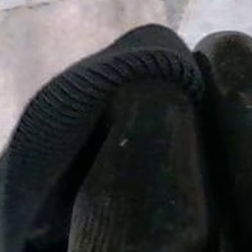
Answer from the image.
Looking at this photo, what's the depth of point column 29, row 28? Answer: About 76.4 centimeters.
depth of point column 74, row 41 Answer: The depth is 77.4 centimeters.
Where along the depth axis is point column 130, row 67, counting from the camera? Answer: It's roughly 7.2 centimeters from the lens.
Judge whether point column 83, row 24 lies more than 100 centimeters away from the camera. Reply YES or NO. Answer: NO.
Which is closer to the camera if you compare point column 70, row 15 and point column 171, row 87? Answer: Point column 171, row 87, by the look of it.
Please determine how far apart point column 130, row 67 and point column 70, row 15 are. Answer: It comes to 73.6 centimeters.
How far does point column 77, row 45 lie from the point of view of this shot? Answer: Its depth is about 77.3 centimeters.
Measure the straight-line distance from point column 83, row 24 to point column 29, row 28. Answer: Somewhere around 8.2 centimeters.
